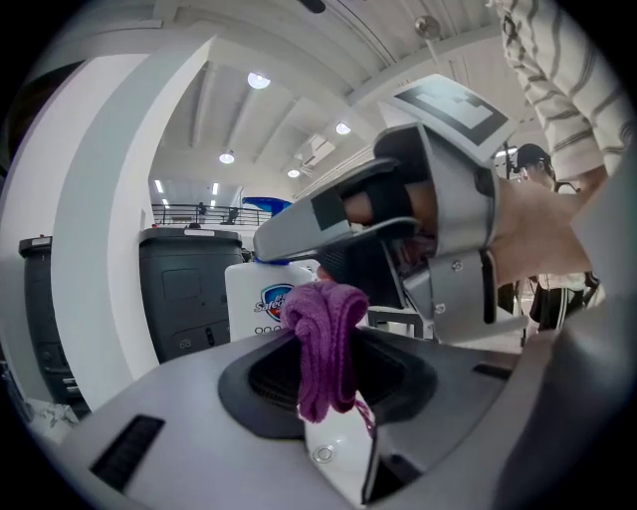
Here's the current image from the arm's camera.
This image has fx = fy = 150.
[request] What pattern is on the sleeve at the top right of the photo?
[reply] The light-coloured sleeve has dark stripes.
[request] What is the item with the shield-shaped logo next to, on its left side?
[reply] A large dark case
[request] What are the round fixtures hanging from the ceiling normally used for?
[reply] Lighting the room
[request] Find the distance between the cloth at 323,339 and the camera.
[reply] about 0.06 metres
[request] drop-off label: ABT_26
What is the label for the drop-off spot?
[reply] ABT_26
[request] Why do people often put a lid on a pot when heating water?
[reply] A lid traps heat so the water boils faster.
